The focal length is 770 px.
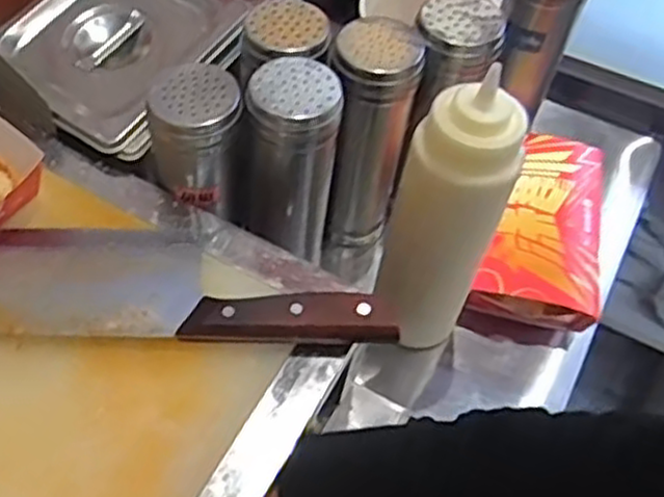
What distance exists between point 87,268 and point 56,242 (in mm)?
32

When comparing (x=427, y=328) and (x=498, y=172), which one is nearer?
(x=498, y=172)

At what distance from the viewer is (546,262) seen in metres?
0.624

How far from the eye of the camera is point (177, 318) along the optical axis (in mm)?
455

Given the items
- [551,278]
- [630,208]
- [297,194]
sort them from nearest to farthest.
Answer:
[297,194] < [551,278] < [630,208]

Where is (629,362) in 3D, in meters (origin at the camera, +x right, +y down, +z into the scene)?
(0.454, 0.174, 1.264)

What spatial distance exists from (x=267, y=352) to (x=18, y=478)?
6.10 inches

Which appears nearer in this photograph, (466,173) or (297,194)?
(466,173)

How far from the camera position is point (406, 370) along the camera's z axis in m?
0.615

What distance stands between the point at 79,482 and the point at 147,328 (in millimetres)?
94

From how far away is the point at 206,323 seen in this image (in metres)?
0.452

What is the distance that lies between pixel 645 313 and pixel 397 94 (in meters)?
0.618

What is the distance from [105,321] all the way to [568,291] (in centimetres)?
35.1

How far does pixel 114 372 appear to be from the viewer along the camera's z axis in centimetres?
44.2

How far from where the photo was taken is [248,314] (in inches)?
17.87

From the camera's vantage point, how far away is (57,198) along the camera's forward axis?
1.672ft

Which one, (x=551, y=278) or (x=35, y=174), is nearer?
(x=35, y=174)

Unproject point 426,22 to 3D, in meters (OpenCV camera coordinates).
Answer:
(0.066, -0.160, 0.546)

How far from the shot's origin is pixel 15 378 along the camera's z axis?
0.433 metres

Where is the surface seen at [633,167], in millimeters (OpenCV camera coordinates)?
(284, -78, 771)

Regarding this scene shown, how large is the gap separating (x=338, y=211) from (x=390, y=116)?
0.107 meters

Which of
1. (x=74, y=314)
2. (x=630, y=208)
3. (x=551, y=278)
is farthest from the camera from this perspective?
(x=630, y=208)

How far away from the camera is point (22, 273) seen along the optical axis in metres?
0.469
